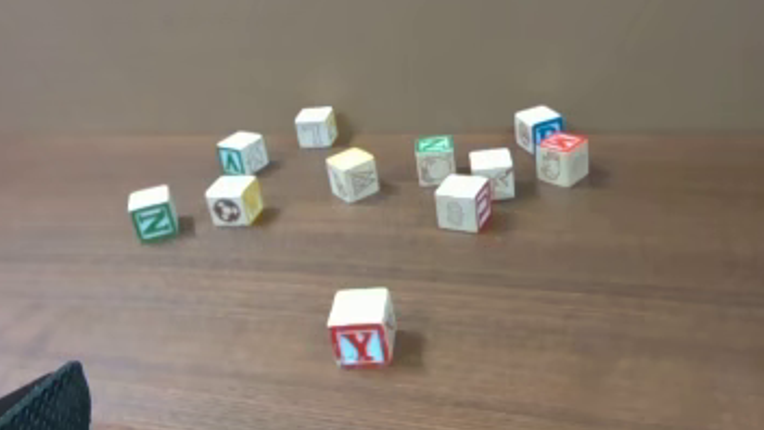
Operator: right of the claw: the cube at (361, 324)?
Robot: No
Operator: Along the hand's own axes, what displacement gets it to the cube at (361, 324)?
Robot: Left: 3.8cm; down: 16.9cm; forward: 23.1cm
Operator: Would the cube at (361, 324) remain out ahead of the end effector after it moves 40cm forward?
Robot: No
